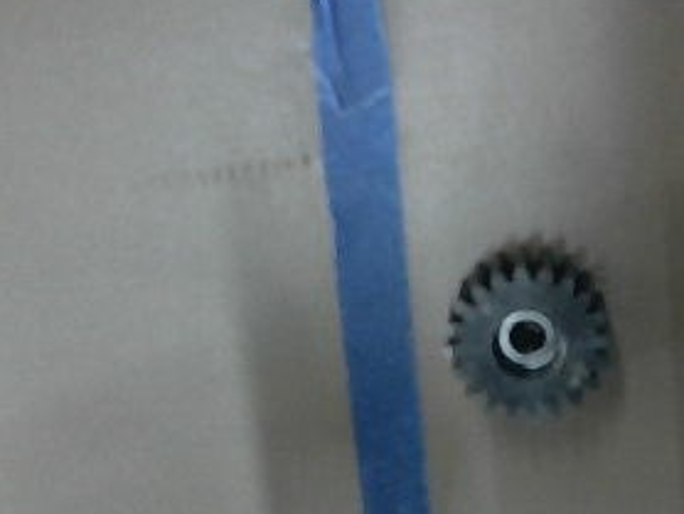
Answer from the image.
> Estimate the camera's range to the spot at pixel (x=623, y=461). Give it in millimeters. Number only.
159
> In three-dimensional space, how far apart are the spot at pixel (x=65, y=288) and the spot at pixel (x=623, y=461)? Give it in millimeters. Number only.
82
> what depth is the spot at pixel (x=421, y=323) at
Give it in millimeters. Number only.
159
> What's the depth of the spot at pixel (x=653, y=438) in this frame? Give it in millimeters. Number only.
157
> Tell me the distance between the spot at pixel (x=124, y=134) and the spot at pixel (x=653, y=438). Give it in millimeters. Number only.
84
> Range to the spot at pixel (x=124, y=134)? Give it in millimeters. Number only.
160
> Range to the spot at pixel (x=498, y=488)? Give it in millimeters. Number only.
164
